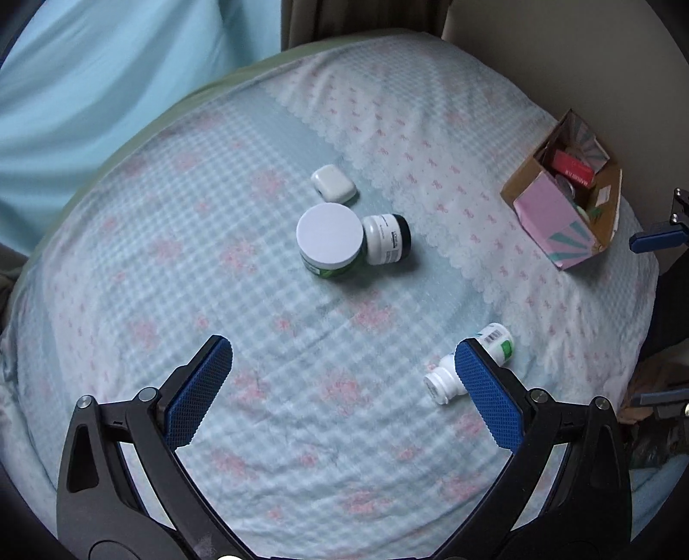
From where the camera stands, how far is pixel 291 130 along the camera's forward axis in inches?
14.94

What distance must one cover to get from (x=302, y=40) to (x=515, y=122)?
1.901 feet

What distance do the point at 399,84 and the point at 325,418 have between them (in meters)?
0.574

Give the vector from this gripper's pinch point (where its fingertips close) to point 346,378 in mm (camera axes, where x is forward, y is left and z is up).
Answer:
(138, -2, -88)

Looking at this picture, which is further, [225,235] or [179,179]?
[179,179]

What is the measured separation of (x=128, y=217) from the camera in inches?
12.48

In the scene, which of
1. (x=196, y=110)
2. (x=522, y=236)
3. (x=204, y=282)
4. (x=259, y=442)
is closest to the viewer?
(x=259, y=442)

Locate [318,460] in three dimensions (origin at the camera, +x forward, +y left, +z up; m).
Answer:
(0.232, 0.030, -0.216)

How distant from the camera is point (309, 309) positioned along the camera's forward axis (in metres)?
0.292

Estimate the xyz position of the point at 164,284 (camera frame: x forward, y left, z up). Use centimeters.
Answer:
(28.8, 23.6, -2.7)

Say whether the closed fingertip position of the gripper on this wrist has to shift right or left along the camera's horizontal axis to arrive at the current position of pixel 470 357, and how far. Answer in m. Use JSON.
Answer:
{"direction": "right", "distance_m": 0.053}

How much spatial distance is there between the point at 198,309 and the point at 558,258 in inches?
20.24

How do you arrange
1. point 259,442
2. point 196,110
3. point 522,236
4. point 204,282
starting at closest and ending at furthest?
point 259,442 < point 204,282 < point 522,236 < point 196,110

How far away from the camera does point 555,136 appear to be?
333 mm

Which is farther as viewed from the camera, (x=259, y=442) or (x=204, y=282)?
(x=204, y=282)

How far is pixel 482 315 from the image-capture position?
0.973 feet

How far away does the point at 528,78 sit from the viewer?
1.780 feet

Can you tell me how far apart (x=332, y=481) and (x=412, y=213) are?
34.7 centimetres

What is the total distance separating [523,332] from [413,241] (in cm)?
19.7

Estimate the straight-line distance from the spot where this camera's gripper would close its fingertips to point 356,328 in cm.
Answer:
16.2

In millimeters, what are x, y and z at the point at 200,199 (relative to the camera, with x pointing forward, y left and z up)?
(331, 207, 93)

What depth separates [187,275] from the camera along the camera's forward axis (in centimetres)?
29.4

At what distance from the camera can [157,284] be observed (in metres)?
0.287

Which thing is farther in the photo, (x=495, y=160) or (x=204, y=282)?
(x=495, y=160)

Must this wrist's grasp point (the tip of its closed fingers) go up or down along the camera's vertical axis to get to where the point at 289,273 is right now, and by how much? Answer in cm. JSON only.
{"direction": "up", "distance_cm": 2.5}

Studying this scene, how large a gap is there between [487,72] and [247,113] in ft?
2.012

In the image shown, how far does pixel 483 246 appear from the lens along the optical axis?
32.8 centimetres
